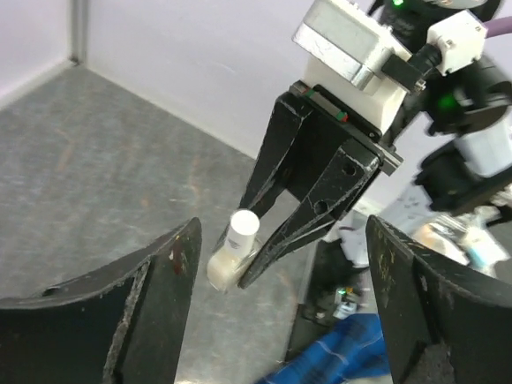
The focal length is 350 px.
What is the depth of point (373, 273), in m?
0.14
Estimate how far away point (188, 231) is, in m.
0.13
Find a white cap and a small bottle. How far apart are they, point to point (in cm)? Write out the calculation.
White cap: pixel (244, 222), depth ≈ 18.8 cm
Small bottle: pixel (228, 264), depth ≈ 20.7 cm
Offset across the image ≈ 3.0 cm
Depth offset = 20.7 - 18.8 = 1.9 cm
Distance = √(offset across the image² + depth offset²) = √(3.0² + 1.9²) = 3.6 cm
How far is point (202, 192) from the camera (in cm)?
77.8
